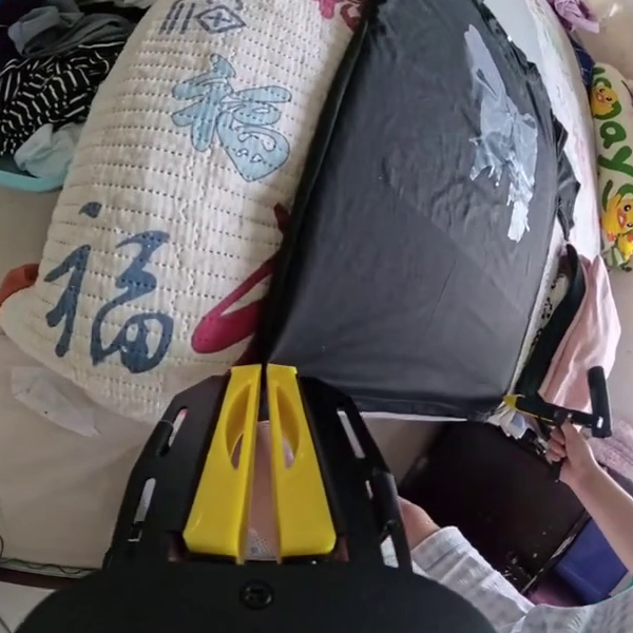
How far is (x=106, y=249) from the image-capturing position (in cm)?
16.0

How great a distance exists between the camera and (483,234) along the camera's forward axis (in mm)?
353

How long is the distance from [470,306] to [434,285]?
0.298 feet

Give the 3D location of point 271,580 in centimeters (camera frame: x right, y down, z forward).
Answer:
(-0.6, 4.9, 4.0)

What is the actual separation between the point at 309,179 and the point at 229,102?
8.3 centimetres

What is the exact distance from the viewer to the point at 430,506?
133.8 cm

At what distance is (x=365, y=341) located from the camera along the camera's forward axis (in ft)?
0.892

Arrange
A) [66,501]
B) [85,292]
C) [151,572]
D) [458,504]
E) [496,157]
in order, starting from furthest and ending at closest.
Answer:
1. [458,504]
2. [66,501]
3. [496,157]
4. [85,292]
5. [151,572]

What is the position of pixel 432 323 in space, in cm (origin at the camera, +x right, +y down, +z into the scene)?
(12.9, 0.5, 32.2)

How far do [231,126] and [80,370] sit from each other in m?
0.211

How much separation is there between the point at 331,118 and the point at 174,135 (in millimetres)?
120

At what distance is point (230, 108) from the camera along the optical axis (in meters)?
0.182

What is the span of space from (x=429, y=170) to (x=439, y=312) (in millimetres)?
151

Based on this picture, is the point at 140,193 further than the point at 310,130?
No

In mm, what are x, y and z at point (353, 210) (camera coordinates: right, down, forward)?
(32, -85, 234)

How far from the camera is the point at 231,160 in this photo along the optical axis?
19.0cm

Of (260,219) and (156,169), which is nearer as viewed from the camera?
(156,169)

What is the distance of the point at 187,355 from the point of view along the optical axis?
0.192 metres

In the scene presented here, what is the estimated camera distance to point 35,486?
0.521m

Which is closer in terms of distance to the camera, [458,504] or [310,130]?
[310,130]

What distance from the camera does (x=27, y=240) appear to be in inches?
17.69

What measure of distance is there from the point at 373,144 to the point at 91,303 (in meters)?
0.253

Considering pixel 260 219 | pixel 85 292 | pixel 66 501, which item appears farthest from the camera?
pixel 66 501
